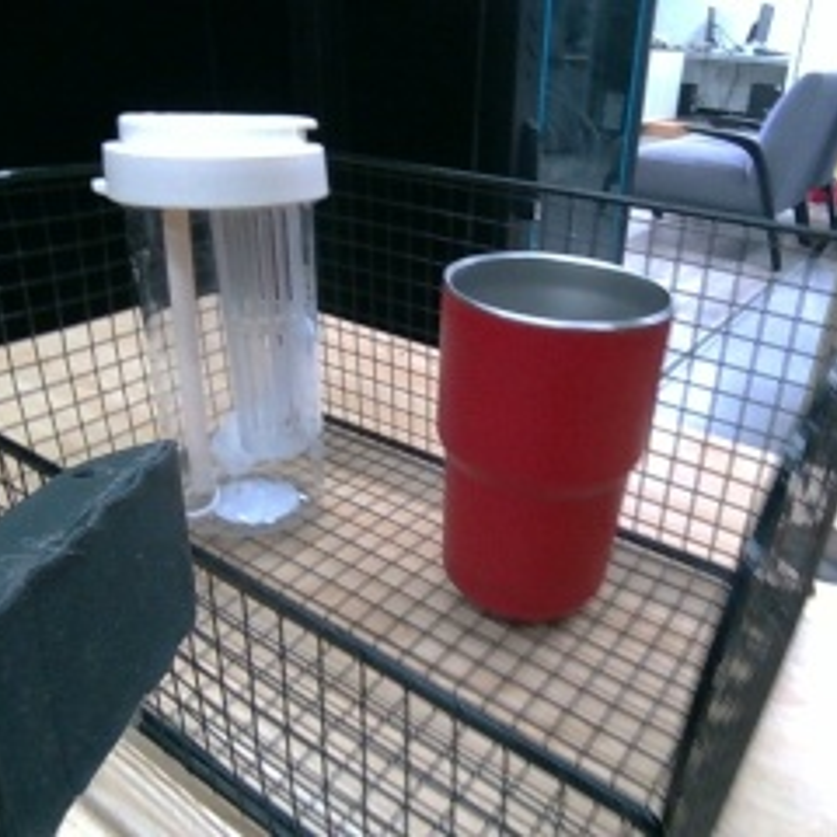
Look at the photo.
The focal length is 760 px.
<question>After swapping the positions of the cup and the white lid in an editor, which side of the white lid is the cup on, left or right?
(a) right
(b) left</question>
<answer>(b) left</answer>
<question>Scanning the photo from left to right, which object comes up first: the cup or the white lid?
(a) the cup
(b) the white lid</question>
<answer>(b) the white lid</answer>
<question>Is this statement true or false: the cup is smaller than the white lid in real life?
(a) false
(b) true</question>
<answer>(a) false</answer>
